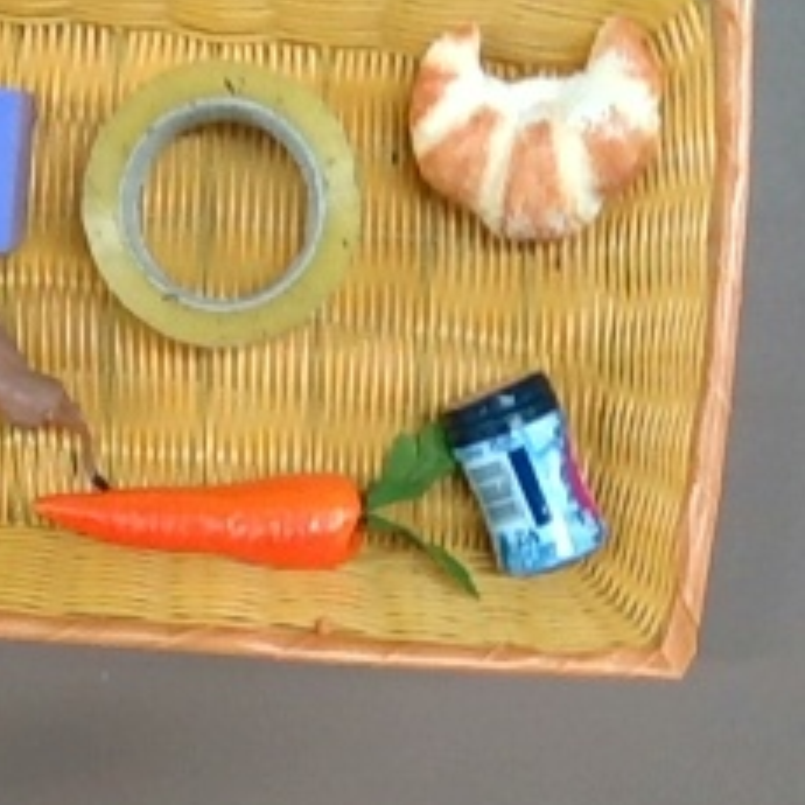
The longest side of the small can @ (505,435) is approximately 77mm.
The breadth of the small can @ (505,435) is about 43mm.
Measured across, the tape @ (204,96) comes to 109mm.
